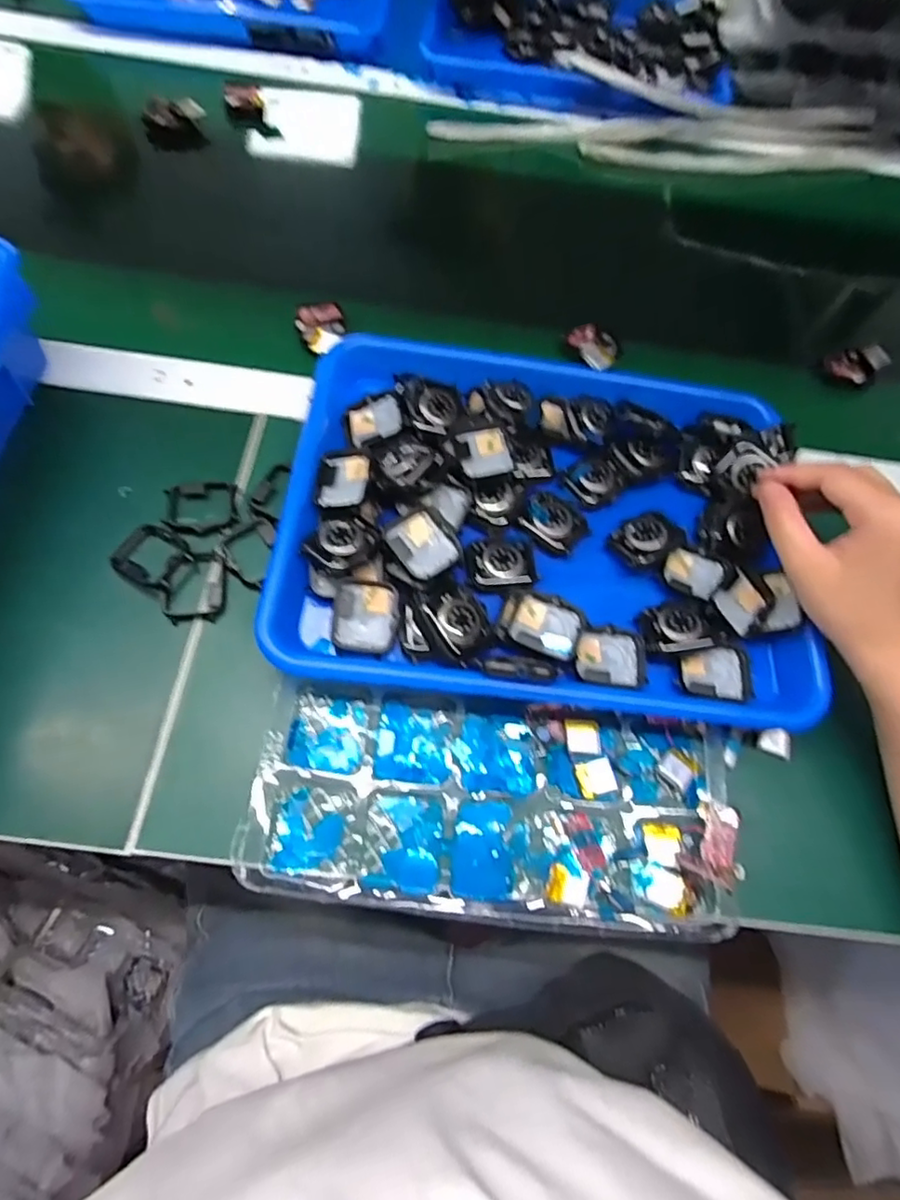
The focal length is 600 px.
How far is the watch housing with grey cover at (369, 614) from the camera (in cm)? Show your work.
Opposite edges: (367, 582), (367, 655)
True size ≈ 4.3 cm
Size in the image = 655 − 582 = 73 px
Distance from the camera = focal length × true size ÷ size in the image = 600 × 4.3 ÷ 73 = 35.3 cm
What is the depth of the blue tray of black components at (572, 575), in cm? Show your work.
Opposite edges: (256, 605), (833, 686)
True size ≈ 37.8 cm
Size in the image = √((833 − 256)² + (686 − 605)²) = 583 px
Distance from the camera = focal length × true size ÷ size in the image = 600 × 37.8 ÷ 583 = 38.9 cm
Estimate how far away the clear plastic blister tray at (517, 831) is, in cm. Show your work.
Opposite edges: (248, 796), (739, 844)
True size ≈ 27.3 cm
Size in the image = √((739 − 248)² + (844 − 796)²) = 493 px
Distance from the camera = focal length × true size ÷ size in the image = 600 × 27.3 ÷ 493 = 33.2 cm
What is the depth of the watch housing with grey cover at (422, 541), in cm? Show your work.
Opposite edges: (404, 516), (444, 572)
True size ≈ 4.2 cm
Size in the image = √((444 − 404)² + (572 − 516)²) = 69 px
Distance from the camera = focal length × true size ÷ size in the image = 600 × 4.2 ÷ 69 = 36.5 cm
